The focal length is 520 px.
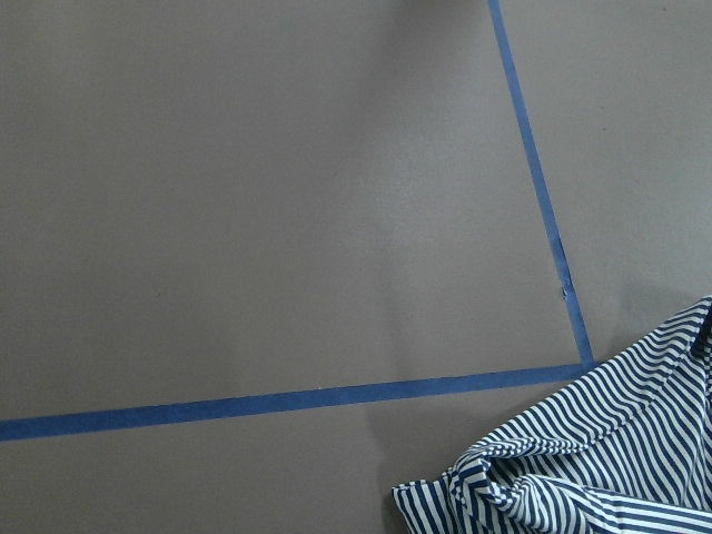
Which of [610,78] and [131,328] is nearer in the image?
[131,328]

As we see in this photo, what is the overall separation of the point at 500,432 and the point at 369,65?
266mm

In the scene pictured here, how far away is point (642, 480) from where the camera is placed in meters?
0.318

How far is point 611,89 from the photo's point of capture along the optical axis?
429 millimetres

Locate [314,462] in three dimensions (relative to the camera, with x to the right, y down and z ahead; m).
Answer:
(-0.023, 0.104, 0.281)

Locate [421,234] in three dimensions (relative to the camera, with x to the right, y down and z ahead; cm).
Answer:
(4.3, -2.4, 34.2)

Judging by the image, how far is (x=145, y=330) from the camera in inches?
11.10

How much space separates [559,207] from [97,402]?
1.056 feet

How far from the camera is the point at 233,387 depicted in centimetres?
28.3

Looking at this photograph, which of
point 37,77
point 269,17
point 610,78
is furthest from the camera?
point 610,78

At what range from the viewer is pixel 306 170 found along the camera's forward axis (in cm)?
33.7

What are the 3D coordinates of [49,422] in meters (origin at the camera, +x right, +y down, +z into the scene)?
(-0.153, 0.076, 0.257)

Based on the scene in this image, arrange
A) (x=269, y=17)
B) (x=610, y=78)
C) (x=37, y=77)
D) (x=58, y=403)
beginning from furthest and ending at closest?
(x=610, y=78) → (x=269, y=17) → (x=37, y=77) → (x=58, y=403)

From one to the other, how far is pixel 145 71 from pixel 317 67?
115mm

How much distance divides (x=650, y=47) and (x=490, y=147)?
213 mm

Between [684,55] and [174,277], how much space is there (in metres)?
0.481

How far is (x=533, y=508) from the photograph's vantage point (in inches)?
10.04

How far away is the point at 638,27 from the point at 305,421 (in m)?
0.450

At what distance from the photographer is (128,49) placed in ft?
1.101

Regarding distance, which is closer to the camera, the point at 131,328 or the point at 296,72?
the point at 131,328

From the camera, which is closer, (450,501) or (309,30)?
(450,501)

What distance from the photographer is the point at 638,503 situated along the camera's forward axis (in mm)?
297

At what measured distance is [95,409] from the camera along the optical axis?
264mm
